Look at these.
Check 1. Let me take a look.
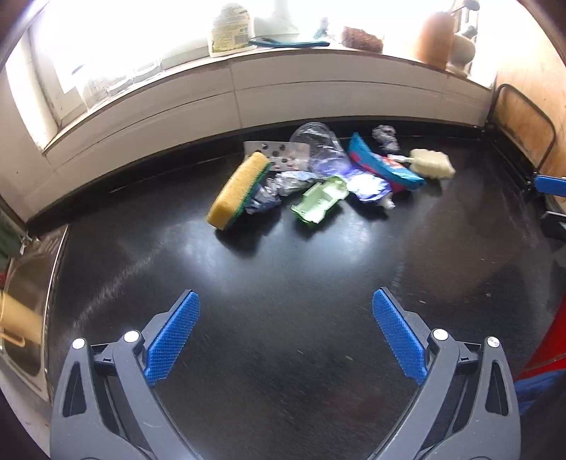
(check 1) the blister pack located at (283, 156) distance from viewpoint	0.35 m
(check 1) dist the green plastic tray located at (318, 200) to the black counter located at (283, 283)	0.11 m
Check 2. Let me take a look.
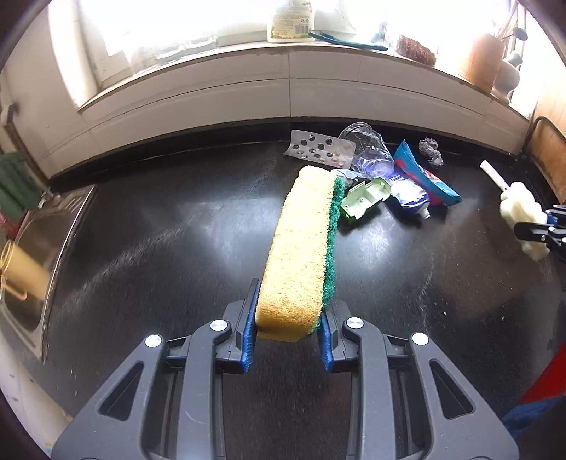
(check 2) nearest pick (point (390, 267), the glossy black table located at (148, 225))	Point (390, 267)
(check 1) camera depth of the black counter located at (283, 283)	0.23 m
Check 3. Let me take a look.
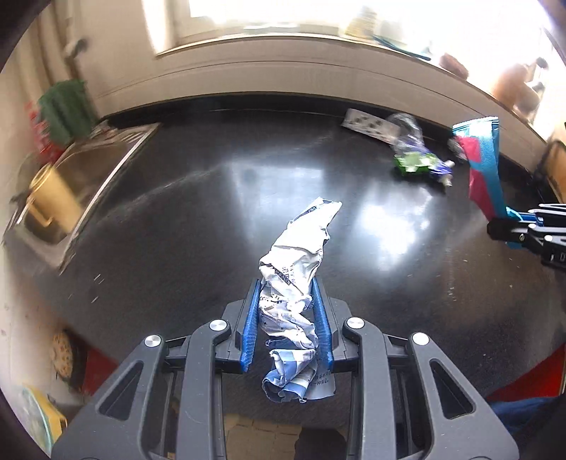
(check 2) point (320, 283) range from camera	0.09 m
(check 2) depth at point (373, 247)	0.24 m
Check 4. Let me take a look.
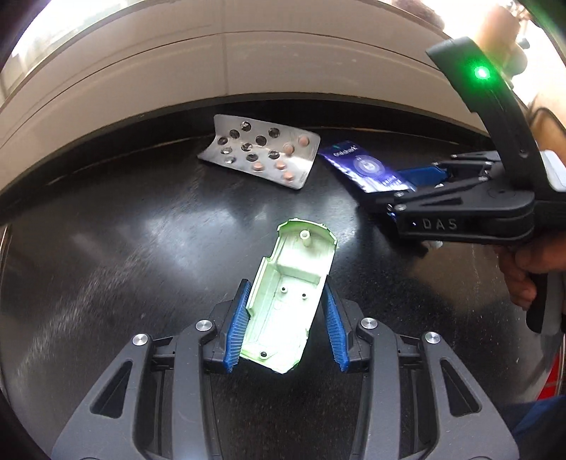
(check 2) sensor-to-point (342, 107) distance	0.33 m
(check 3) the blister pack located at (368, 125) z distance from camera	0.39 m
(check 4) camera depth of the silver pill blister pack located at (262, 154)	0.20 m
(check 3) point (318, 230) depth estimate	0.13 m
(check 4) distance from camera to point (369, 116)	0.23 m
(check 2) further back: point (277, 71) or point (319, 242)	Point (277, 71)
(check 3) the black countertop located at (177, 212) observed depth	0.27 m
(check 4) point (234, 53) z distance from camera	0.16 m
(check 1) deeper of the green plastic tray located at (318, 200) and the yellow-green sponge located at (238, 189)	The green plastic tray
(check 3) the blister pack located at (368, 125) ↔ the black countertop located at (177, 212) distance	0.39 m
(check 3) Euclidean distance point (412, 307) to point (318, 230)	0.16 m
